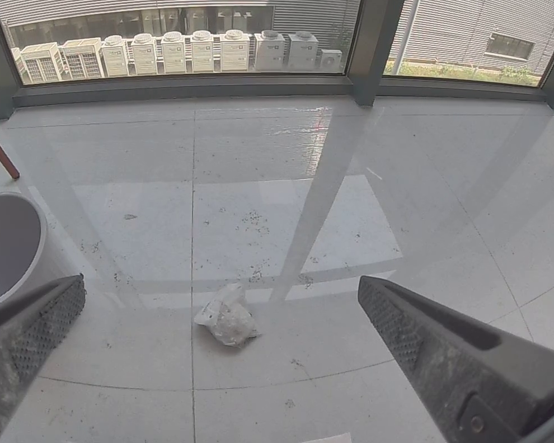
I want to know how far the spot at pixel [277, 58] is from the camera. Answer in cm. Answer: 94.2
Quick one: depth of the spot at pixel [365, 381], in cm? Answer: 54.2
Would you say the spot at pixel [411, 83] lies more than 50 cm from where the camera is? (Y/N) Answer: Y
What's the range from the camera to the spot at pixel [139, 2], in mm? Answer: 666
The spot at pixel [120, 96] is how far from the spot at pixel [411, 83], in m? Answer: 1.147
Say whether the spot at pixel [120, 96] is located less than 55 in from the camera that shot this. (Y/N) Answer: Y
